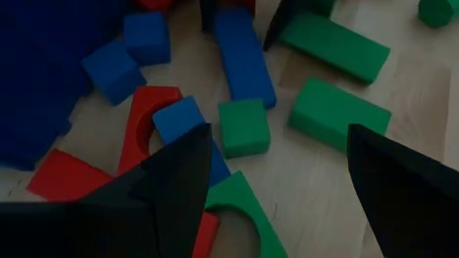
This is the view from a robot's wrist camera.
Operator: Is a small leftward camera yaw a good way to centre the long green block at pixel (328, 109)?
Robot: no
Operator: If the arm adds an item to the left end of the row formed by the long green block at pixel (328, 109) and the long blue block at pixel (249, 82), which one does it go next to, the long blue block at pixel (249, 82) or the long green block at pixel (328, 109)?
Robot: the long blue block
